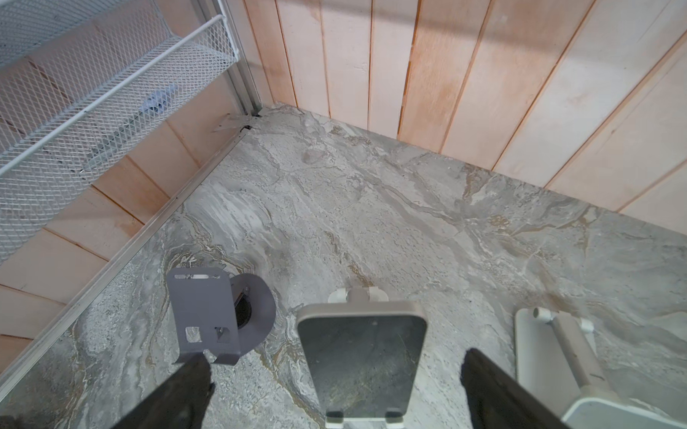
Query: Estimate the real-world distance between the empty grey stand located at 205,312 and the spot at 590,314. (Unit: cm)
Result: ~37.6 centimetres
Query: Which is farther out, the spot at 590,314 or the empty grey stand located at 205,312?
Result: That's the spot at 590,314.
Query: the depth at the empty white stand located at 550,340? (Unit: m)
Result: Around 0.254 metres.
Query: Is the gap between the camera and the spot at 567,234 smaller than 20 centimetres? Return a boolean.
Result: false
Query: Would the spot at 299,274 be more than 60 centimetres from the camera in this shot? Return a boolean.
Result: false
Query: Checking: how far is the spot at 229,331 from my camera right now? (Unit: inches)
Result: About 9.1 inches from the camera.
